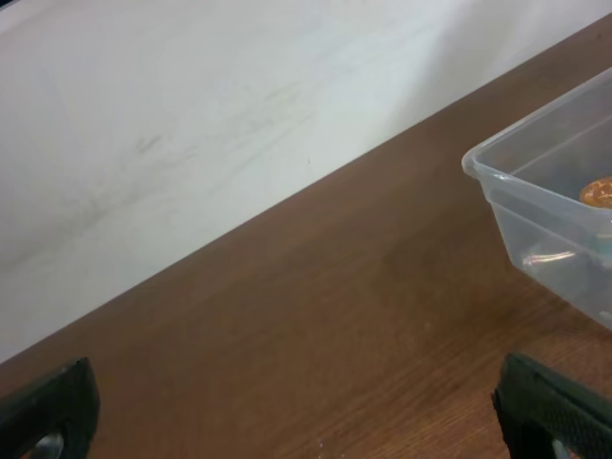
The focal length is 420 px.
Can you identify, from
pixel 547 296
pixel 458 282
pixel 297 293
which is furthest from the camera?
pixel 297 293

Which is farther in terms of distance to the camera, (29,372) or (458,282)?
(29,372)

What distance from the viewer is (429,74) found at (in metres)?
0.622

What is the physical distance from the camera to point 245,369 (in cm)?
37.1

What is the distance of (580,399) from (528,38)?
0.719 meters

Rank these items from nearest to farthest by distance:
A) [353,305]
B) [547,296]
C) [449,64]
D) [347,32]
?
1. [547,296]
2. [353,305]
3. [347,32]
4. [449,64]

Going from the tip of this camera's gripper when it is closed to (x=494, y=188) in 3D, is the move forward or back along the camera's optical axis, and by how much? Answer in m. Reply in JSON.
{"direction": "forward", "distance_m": 0.176}

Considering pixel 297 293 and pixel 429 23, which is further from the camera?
pixel 429 23

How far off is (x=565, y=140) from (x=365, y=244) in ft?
0.673

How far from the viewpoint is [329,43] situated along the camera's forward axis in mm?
572

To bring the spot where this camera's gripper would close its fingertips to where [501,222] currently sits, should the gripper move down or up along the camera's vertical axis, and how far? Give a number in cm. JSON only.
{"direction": "up", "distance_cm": 3.9}

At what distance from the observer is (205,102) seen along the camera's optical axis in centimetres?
56.1

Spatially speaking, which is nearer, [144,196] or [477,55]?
[144,196]

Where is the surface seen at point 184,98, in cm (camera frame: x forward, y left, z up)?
(55.3, 16.4, 17.5)

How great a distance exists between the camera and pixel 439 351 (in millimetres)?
295

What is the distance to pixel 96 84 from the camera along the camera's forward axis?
0.523 metres

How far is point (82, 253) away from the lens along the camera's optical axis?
0.595 metres

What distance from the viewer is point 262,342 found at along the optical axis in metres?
0.390

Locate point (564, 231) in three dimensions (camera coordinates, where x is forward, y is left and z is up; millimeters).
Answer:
(230, -144, -1)

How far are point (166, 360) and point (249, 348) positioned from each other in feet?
0.357

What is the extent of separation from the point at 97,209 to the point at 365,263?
393mm

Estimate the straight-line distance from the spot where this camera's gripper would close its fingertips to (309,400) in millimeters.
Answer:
235

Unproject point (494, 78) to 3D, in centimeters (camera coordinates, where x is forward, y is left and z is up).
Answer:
(65.1, -29.5, 23.7)

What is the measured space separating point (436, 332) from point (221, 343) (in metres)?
0.215

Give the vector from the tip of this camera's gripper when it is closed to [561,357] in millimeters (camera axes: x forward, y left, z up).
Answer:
(157, -158, -44)

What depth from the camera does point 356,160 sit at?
63.9 centimetres

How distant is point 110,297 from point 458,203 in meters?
0.518
